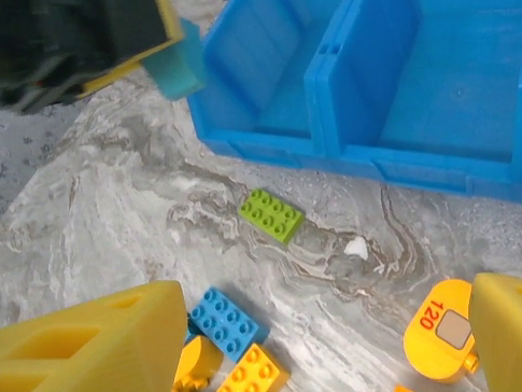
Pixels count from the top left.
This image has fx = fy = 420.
> In the image, to move the green lego at [264, 210] to the blue lego at [219, 318], is the direction down or up?
[A] up
[B] down
B
> Is the 5 cm finger gap wide enough to fit the green lego at [264, 210]?
[A] No
[B] Yes
B
